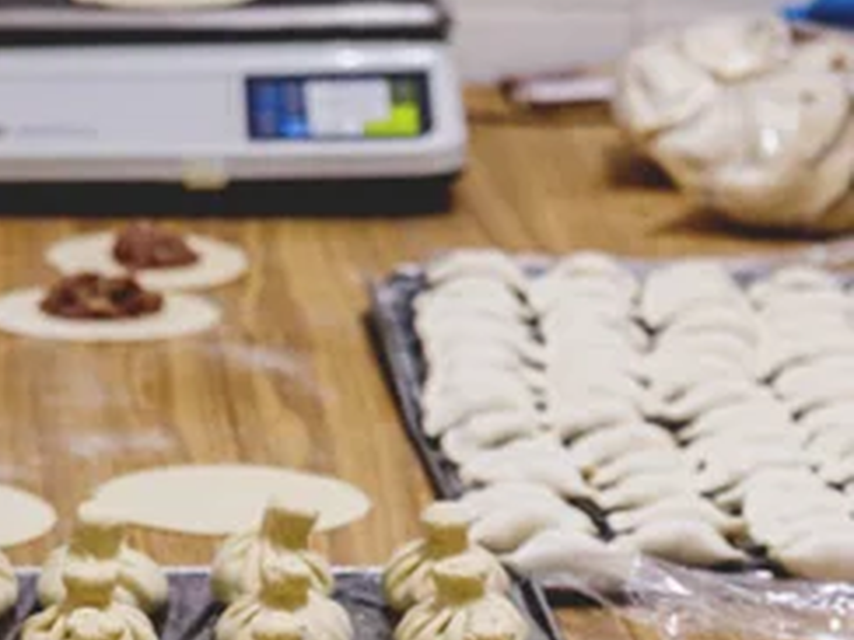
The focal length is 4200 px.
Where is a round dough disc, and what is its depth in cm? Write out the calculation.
Location: (225, 498)
Edges: (89, 501), (365, 498)
Span in pixels = √((365 - 89)² + (501 - 498)²) = 276 px
True span ≈ 13.6 cm
Depth = focal length · true span / span in pixels = 4200 · 13.6 / 276 = 207.0 cm
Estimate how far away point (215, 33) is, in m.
2.54
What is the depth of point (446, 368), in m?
2.19
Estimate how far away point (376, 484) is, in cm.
209.8
